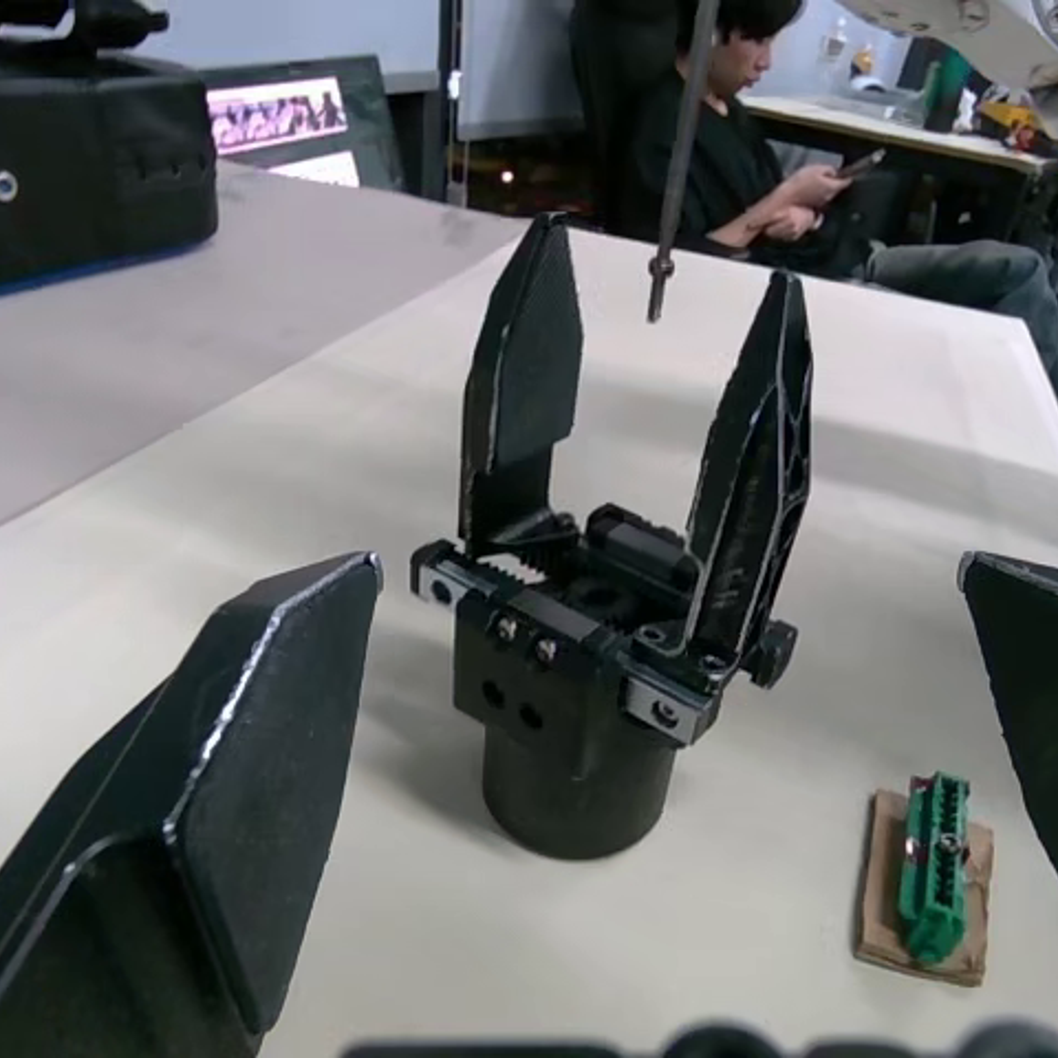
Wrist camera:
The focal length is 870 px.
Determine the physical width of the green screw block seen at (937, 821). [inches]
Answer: 0.5 in
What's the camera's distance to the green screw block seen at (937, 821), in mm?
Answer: 208 mm
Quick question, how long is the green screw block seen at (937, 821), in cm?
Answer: 4.5 cm
